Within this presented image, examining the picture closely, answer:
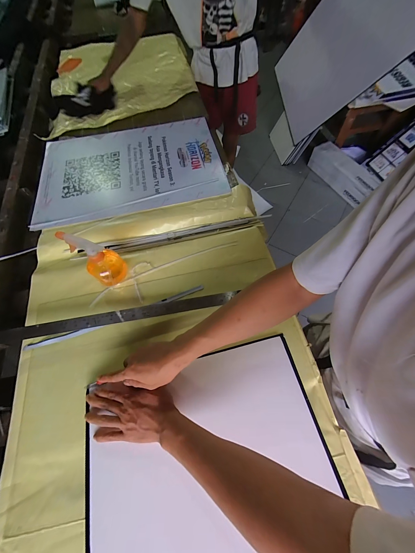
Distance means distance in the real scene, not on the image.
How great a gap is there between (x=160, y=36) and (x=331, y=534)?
1.726 metres

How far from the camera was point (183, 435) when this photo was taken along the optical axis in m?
0.340

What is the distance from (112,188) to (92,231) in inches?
6.89

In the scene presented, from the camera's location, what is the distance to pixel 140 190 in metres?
0.708

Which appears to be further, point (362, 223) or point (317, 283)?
point (317, 283)

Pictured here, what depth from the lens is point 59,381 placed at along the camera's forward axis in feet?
1.513

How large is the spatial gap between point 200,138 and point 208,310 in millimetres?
630

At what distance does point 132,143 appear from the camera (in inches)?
31.63

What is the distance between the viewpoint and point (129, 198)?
0.691 meters

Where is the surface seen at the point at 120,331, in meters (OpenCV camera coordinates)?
(-0.200, 0.127, 0.512)

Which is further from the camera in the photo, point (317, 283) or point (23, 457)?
point (23, 457)

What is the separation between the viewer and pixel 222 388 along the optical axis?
0.449 meters

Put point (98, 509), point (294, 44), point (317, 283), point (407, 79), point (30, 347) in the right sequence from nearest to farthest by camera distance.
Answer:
point (317, 283) < point (98, 509) < point (30, 347) < point (294, 44) < point (407, 79)

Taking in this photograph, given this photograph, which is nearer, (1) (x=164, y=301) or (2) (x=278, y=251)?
(1) (x=164, y=301)

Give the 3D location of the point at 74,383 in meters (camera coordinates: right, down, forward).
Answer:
(-0.276, 0.222, 0.461)

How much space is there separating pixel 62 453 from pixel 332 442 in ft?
1.624

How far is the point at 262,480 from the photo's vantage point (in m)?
0.268

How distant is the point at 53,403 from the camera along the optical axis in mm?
444

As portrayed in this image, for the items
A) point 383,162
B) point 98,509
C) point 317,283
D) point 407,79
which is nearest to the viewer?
point 317,283

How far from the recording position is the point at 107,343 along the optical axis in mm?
500

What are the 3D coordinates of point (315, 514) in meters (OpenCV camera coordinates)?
(0.111, 0.244, 0.228)

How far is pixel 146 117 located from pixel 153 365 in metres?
0.935

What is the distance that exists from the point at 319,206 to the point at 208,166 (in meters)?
1.423
